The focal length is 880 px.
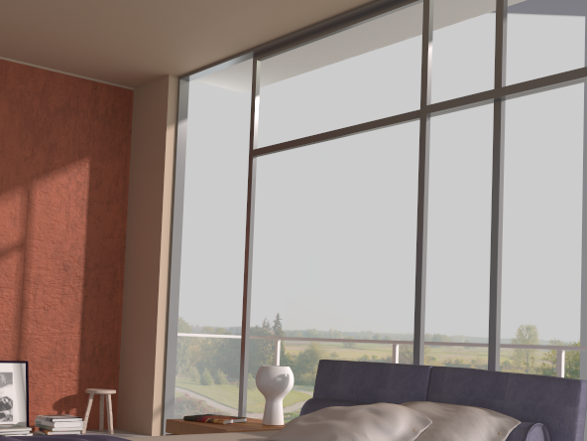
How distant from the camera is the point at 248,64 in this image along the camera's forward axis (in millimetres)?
6861

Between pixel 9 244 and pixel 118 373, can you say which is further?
pixel 118 373

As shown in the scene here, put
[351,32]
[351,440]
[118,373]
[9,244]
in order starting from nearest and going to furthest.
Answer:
[351,440] → [351,32] → [9,244] → [118,373]

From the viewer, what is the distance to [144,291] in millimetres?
7141

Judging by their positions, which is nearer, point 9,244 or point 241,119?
point 9,244

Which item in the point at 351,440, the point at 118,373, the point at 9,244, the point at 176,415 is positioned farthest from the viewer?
the point at 176,415

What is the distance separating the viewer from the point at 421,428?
3.71 meters

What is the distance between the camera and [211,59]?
677cm

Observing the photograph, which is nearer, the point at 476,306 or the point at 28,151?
the point at 28,151

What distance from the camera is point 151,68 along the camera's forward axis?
705 cm

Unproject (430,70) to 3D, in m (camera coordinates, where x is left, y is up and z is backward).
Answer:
(-0.79, 0.86, -5.12)

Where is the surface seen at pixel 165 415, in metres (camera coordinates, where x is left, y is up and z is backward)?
(1.01, -1.54, -6.87)

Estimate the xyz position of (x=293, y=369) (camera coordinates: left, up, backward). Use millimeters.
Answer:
(-14, -4037, -23579)

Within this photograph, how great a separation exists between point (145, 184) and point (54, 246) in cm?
90

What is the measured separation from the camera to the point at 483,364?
23.6 meters

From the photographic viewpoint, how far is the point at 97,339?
284 inches

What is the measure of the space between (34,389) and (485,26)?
810 inches

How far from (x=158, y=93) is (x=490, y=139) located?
60.2ft

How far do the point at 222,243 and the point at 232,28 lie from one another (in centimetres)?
1813

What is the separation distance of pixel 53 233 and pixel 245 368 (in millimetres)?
2029

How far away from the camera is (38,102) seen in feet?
23.3

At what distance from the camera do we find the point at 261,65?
22.6ft

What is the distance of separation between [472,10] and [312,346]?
18.7 metres
